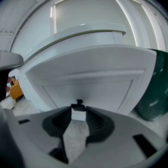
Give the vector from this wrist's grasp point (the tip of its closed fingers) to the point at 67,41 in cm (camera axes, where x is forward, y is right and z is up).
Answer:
(7.5, -5.1, 25.4)

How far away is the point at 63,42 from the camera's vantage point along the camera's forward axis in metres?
0.183

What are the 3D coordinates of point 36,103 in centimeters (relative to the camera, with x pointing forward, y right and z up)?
(43.9, -59.2, -25.6)

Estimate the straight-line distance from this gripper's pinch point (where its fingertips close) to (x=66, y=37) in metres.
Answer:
0.281

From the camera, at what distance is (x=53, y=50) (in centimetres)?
20.3

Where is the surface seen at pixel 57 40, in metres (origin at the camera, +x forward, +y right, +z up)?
(0.173, -0.121, 0.214)

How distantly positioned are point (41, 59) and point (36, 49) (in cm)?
7.5

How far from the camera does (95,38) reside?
16.7 centimetres

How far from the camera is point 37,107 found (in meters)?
0.487

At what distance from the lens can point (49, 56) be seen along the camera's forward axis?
0.217m

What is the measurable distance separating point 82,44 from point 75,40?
4.0 centimetres

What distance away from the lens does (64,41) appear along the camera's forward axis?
0.599 feet

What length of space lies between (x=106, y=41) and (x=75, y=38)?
14.0 cm

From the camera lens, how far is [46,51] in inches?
8.18

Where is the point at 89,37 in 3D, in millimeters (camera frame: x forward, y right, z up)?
(169, 31, 199)

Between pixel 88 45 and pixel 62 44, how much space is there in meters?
0.125

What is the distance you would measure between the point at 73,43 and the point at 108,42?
0.159 metres

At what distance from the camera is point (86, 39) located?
0.566 feet

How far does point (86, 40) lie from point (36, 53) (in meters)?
0.319

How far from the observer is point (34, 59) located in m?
0.230
